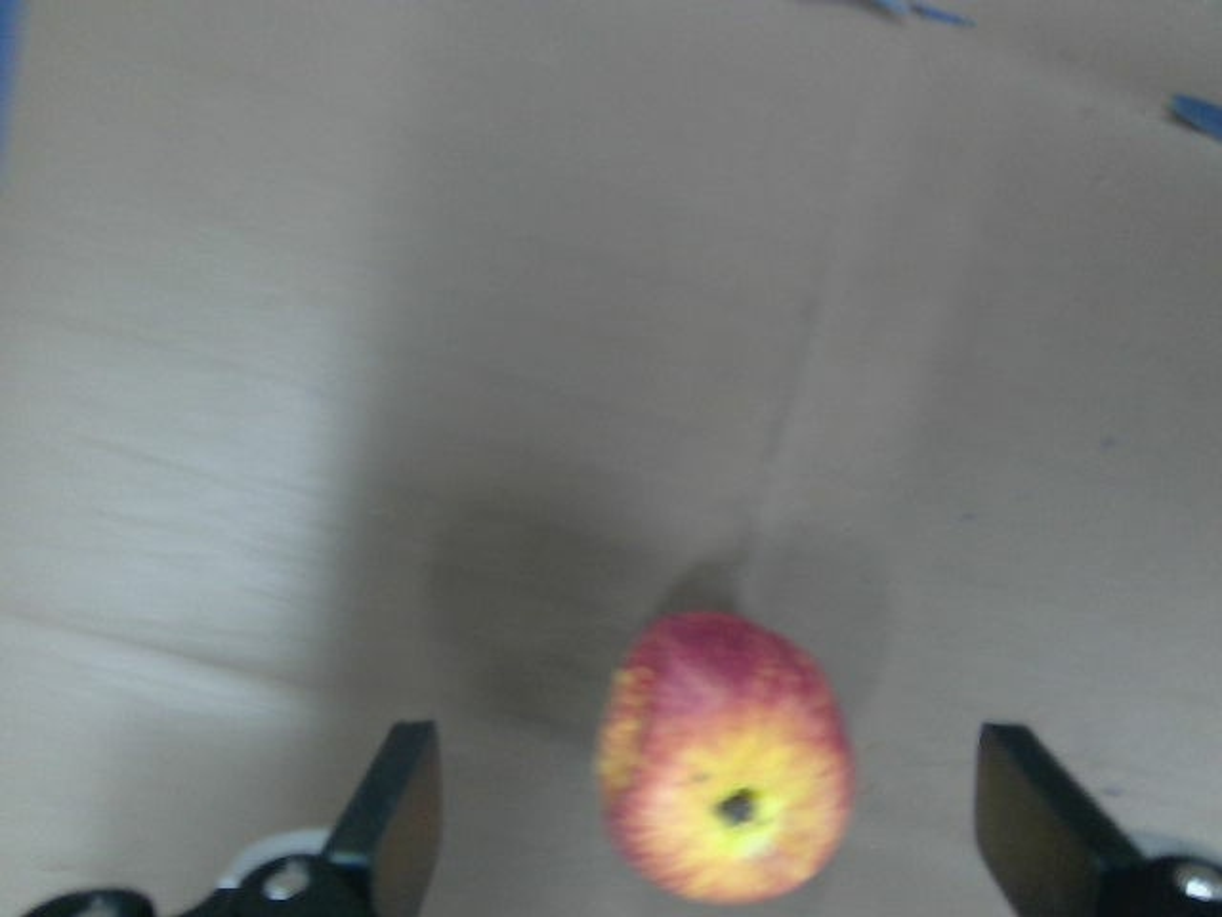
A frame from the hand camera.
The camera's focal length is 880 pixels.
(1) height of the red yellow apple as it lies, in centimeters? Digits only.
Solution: 6.3
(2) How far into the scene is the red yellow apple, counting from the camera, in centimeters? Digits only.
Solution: 21.2
